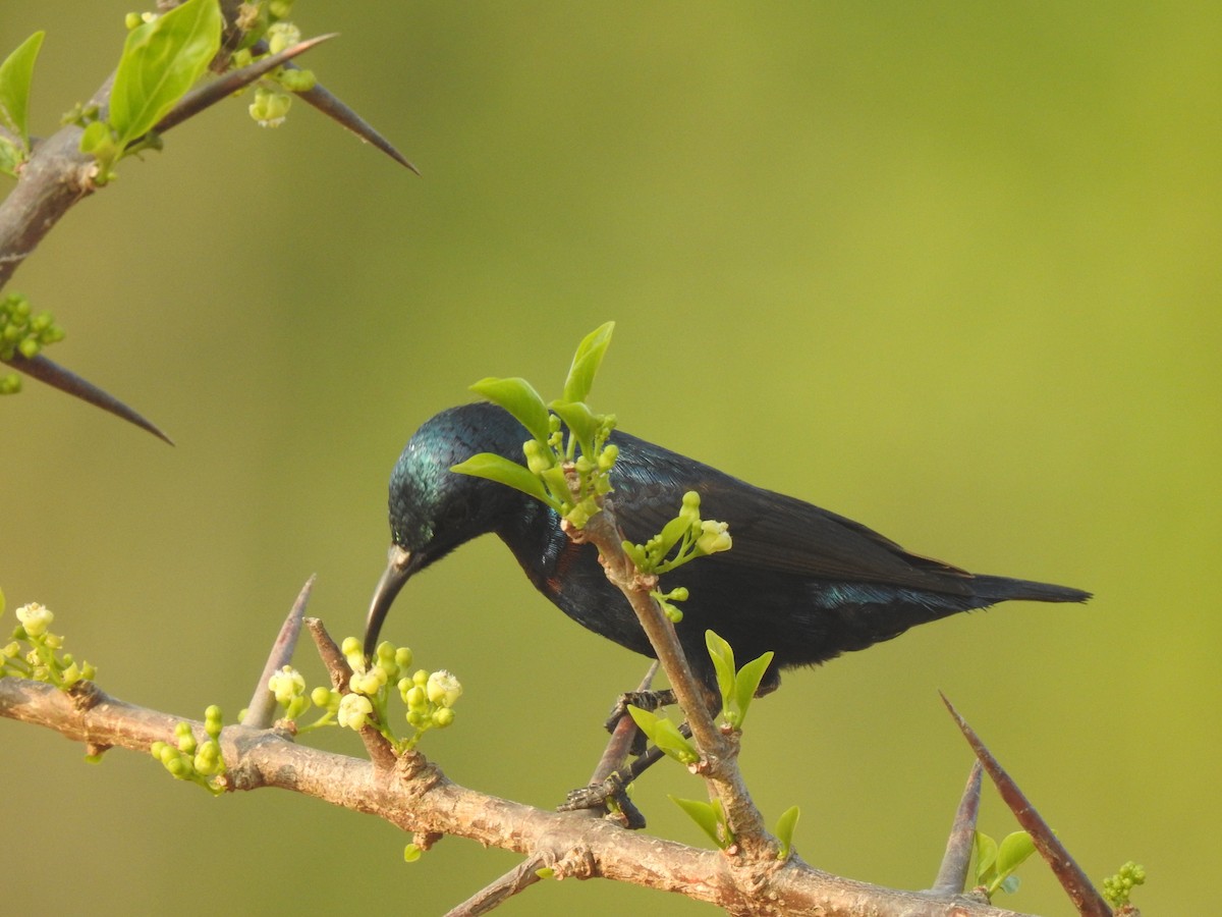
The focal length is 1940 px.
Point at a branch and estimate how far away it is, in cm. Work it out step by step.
Location: (683, 687)
Opposite edges: (598, 514), (766, 858)
Apparent span = √((766 - 598)² + (858 - 514)²) = 383 px
Real span ≈ 4.9 cm
Depth = focal length × real span / apparent span = 1940 × 4.9 / 383 = 24.8 cm
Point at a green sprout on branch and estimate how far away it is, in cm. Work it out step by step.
Location: (734, 679)
Opposite edges: (711, 631), (741, 726)
Apparent span = √((741 - 711)² + (726 - 631)²) = 100 px
Real span ≈ 1.3 cm
Depth = focal length × real span / apparent span = 1940 × 1.3 / 100 = 25.2 cm
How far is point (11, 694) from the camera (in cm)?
30.1
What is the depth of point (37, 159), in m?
0.247
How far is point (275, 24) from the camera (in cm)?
25.6
